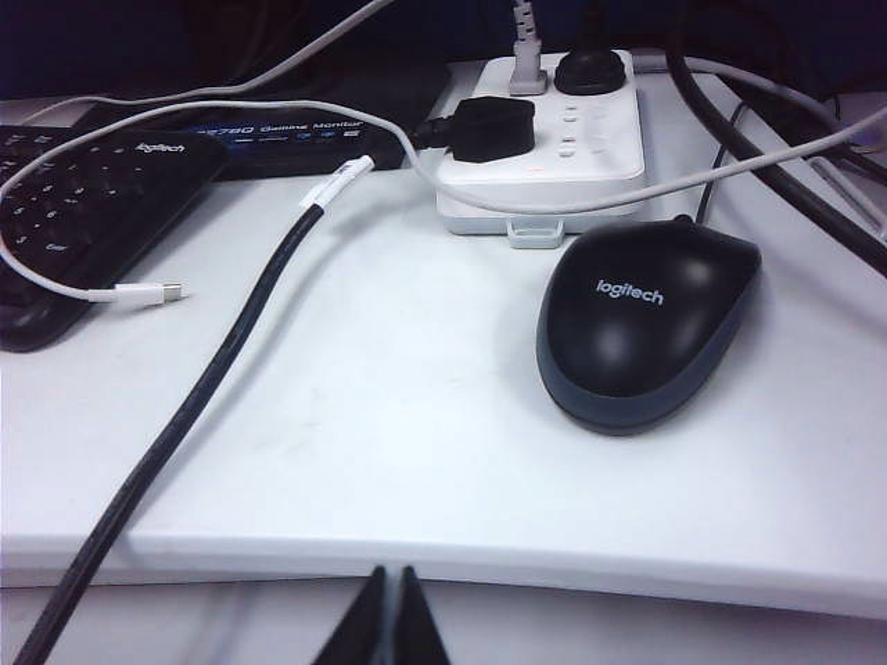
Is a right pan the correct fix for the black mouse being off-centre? yes
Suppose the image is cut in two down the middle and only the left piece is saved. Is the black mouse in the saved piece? no
